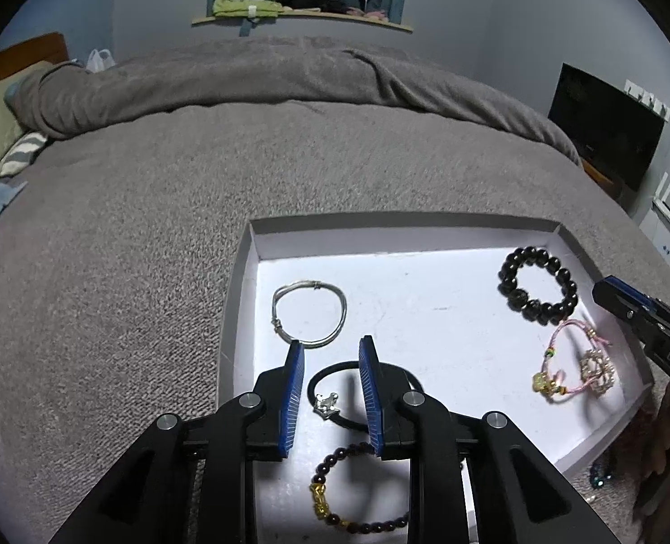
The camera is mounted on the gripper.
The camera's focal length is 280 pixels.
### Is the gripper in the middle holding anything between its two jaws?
No, its jaws are open with nothing gripped between them.

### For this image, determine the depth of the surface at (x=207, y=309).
15.9 cm

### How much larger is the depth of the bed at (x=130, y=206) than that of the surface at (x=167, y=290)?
6.2 cm

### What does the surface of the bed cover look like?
It is grey with a fuzzy, plush texture.

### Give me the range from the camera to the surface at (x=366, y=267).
19.5 cm

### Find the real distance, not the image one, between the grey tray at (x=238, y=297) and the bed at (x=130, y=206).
20.0 cm

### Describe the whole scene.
A shallow box with a white inside sits on a bed with a fuzzy grey cover, and several bracelets are spread out in it. Black gripper jaws with blue tips reach in from the bottom of the view. A dark screen stands by the wall at the right, and a windowsill with some folded cloth is at the back.

